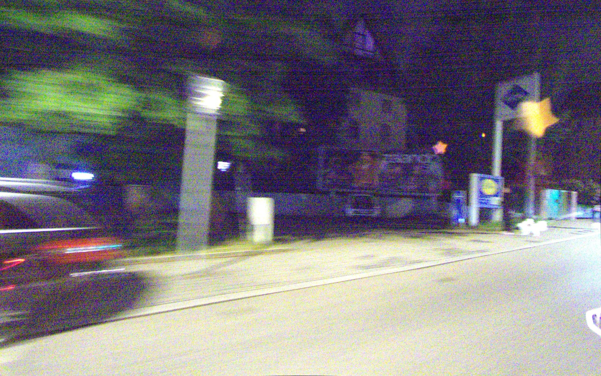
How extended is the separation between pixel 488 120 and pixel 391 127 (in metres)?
13.3

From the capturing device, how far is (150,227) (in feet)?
22.8

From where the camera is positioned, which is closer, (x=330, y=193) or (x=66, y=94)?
(x=66, y=94)

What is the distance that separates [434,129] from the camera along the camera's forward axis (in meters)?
15.8

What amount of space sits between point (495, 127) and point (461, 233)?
7051mm

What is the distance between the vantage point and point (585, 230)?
11.8m

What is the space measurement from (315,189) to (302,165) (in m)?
2.15

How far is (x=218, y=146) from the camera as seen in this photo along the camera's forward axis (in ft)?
26.7

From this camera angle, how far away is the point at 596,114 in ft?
106

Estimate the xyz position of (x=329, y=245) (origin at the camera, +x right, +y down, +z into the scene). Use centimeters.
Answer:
(68, 138, 799)

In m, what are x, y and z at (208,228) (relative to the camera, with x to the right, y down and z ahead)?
(-3.24, 1.26, 10.57)

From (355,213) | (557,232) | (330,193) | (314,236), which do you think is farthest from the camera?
(330,193)

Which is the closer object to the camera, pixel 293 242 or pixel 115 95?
pixel 115 95

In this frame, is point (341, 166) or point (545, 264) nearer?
point (545, 264)

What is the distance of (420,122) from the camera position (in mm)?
17329

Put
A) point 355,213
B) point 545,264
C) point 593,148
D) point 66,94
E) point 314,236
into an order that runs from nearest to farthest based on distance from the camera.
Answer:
point 66,94, point 545,264, point 314,236, point 355,213, point 593,148

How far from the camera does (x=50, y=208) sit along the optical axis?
3.17 m

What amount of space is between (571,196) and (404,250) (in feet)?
51.5

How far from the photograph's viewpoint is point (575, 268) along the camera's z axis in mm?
6192

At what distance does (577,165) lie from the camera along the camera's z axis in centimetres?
3357

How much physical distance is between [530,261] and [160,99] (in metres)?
8.20

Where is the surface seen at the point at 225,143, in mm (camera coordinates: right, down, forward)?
(-1910, -1105, 7631)

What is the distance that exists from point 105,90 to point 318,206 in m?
16.7
